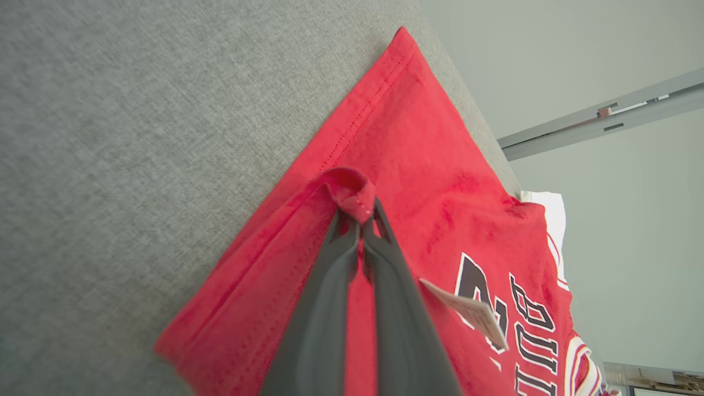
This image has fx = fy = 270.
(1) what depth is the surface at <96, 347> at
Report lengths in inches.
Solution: 2.8in
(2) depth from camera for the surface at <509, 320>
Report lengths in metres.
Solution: 0.214m
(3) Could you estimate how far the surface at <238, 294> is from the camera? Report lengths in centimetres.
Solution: 9.5cm
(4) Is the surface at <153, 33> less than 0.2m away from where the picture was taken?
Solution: yes
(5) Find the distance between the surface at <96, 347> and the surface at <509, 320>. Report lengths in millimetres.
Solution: 255mm
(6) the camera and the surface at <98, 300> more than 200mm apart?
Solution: no
